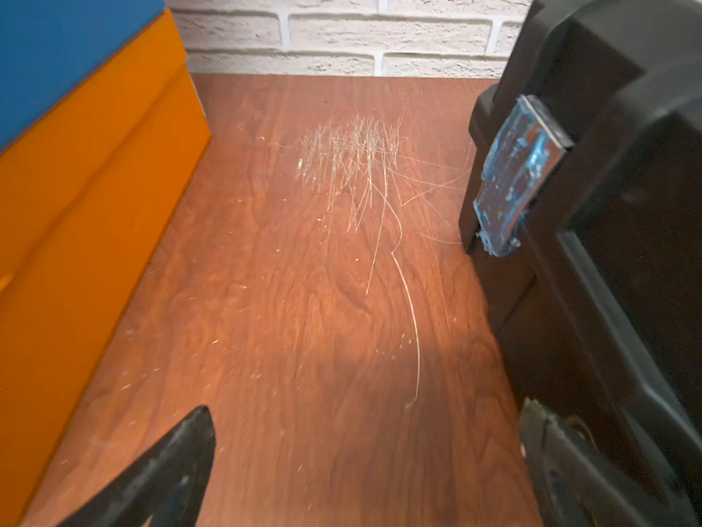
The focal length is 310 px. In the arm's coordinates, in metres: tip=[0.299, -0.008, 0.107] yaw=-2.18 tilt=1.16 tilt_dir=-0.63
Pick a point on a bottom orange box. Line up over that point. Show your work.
Bottom orange box: pixel (64, 238)
Where the gripper would land: (364, 467)
Gap right in the image ≈ -0.173 m
Gap up in the image ≈ 0.091 m
Image right, in the arm's axes = (cos(yaw), sin(yaw)) = (cos(-2.18), sin(-2.18)) = (-0.572, -0.820)
Image up, in the arm's axes = (-sin(yaw), cos(yaw)) = (0.820, -0.572)
Move = gap right × image right + gap up × image up = -0.173 × (-0.572, -0.820) + 0.091 × (0.820, -0.572) = (0.174, 0.090) m
Goal = tip + move = (0.299, -0.008) + (0.174, 0.090) = (0.473, 0.082) m
Distance to move = √(0.174² + 0.090²) = 0.196 m
Lined up before the move (within 0.02 m)? 0.196 ≥ 0.02, so no
